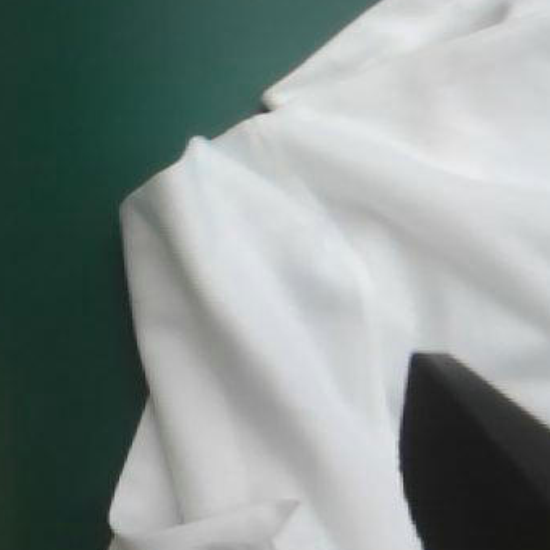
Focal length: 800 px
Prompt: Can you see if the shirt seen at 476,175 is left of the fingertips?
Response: No.

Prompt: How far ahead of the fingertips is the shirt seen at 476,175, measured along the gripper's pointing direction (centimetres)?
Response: About 15.7 cm, forward only.

